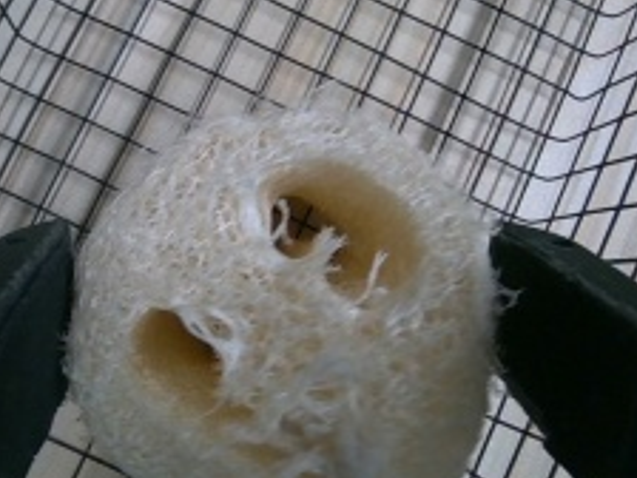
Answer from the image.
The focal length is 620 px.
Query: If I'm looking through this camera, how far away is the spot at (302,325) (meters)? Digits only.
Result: 0.080
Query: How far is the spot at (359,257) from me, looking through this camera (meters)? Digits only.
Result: 0.079
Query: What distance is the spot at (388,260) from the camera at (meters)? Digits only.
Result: 0.077
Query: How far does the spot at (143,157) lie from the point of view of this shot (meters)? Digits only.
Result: 0.160
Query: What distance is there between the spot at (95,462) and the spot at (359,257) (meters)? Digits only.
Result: 0.111
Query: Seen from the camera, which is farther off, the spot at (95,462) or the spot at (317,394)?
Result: spot at (95,462)
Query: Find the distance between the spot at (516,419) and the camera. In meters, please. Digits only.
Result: 0.179
